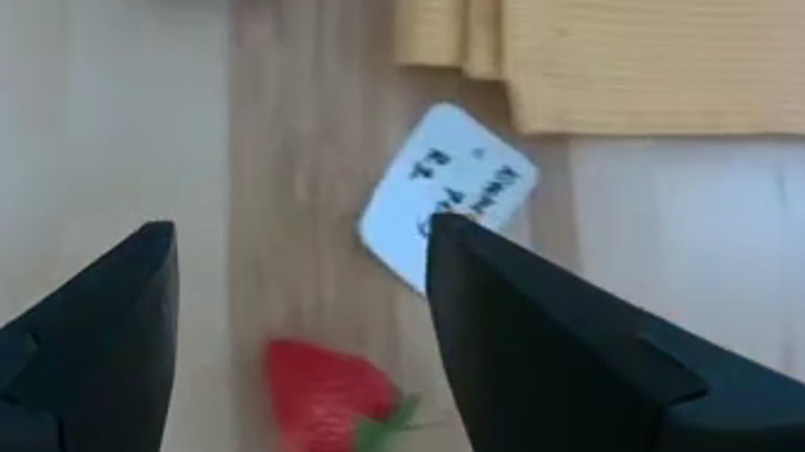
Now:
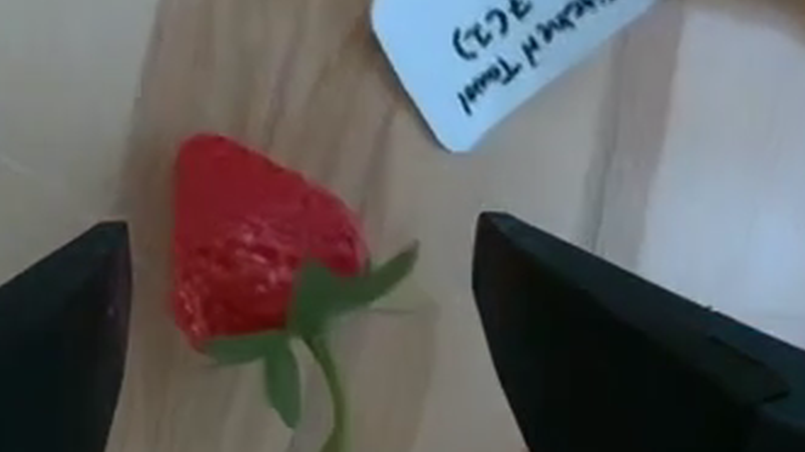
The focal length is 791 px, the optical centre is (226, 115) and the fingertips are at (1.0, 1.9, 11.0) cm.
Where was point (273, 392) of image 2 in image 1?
out of view
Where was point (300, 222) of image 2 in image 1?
[351, 390]
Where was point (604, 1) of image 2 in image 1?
[508, 183]
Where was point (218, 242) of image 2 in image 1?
[305, 416]
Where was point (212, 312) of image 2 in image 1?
out of view
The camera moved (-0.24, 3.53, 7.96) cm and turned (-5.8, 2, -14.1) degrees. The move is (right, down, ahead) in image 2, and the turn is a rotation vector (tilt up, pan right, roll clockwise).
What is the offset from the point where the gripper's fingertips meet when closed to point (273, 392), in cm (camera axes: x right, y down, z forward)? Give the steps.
Same point in image 1: out of view, so can't triangulate
Estimated depth ≈ 13.0 cm
Right of the camera = (x − centre x) × depth / focal length = (273 − 226) × 13.0 / 791 = 0.8 cm
Down from the camera = (y − centre y) × depth / focal length = (392 − 115) × 13.0 / 791 = 4.6 cm
From the fingertips = (right, down, depth) − fingertips = (0.8, 4.6, 13.0) − (1.0, 1.9, 11.0) = (-0.2, 2.7, 2.0) cm
Would closing now pinch that exact spot? no
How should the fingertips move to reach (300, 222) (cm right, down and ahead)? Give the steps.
Same point in image 1: (351, 390)
Lens distortion: small
With the camera's turn undone = (351, 390) rotated by (5.8, -2, 14.1) degrees = (261, 321)
Parallax in y = 321 − 222 = 99 px
Pixels from centre = 321 − 115 = 206 px
Depth = (focal length × move down − pixels from centre × move ahead) / parallax = (791 × 3.53 − 206 × 7.96) / 99 = (2792.23 − 1639.76) / 99 = 1152.47 / 99 = 11.6 cm
Right of the camera = (x − centre x) × depth / focal length = (300 − 226) × 11.6 / 791 = 1.1 cm
Down from the camera = (y − centre y) × depth / focal length = (222 − 115) × 11.6 / 791 = 1.6 cm
From the fingertips = (right, down, depth) − fingertips = (1.1, 1.6, 11.6) − (1.0, 1.9, 11.0) = (0.1, -0.3, 0.6) cm
Would closing now pinch that exact spot? maybe
